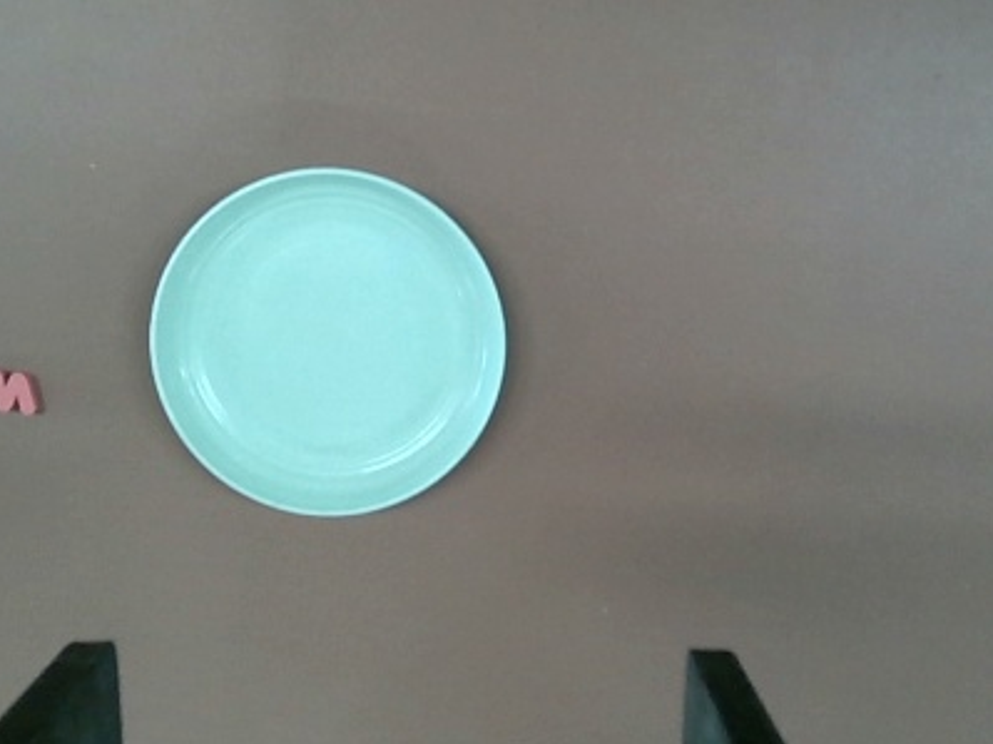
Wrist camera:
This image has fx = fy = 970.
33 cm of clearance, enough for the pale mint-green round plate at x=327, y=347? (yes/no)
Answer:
Yes
